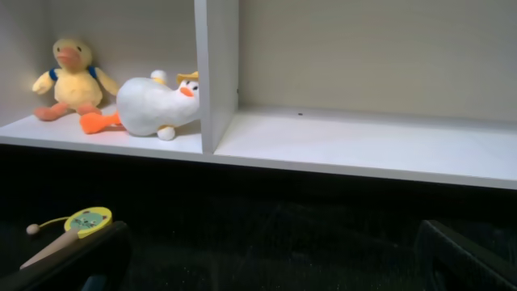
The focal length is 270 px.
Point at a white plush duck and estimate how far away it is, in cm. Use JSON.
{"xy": [157, 108], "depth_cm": 32.9}
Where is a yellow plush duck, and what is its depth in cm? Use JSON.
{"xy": [77, 93], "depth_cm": 40.8}
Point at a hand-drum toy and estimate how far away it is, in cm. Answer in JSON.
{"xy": [92, 218], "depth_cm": 32.4}
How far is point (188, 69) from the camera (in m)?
0.447
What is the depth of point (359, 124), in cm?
42.7
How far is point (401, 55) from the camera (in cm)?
43.7
